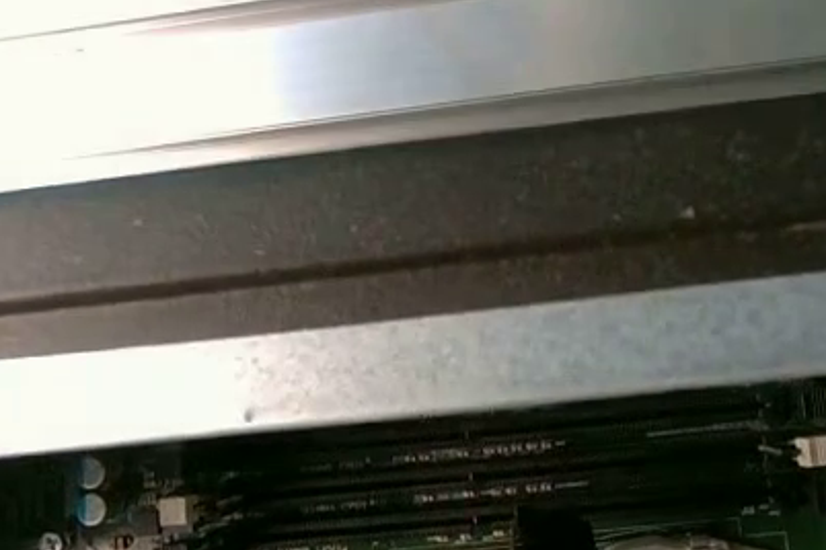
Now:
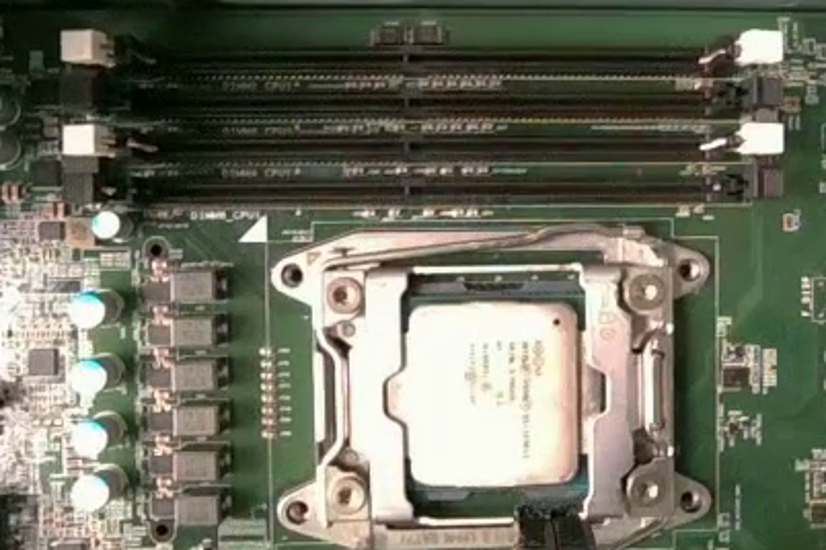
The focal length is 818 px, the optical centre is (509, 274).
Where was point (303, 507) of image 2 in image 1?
out of view
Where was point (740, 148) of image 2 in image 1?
[797, 458]
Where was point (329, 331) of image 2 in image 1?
out of view
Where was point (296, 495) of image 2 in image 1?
out of view
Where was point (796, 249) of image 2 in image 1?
out of view
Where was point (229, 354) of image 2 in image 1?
out of view
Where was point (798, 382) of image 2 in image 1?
out of view
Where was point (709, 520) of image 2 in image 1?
out of view
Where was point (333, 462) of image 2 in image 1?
out of view
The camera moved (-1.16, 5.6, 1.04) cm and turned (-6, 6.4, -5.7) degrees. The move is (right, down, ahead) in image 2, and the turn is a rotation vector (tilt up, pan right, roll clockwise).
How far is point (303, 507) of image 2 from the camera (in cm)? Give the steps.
Same point in image 1: out of view, so can't triangulate
Depth by eye ≈ 19.8 cm
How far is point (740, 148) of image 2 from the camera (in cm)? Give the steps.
Same point in image 1: (797, 458)
Lens distortion: small
Corrected for the turn = (797, 458) rotated by (6, -6.4, 5.7) degrees = (679, 387)
Shift in y = 387 − 148 = 239 px
Pixels from centre = 387 − 274 = 113 px
Depth = (focal length × move down − pixels from centre × move ahead) ÷ shift = (818 × 5.6 − 113 × 1.04) ÷ 239 = (4580.8 − 117.52) ÷ 239 = 4463.28 ÷ 239 = 18.7 cm
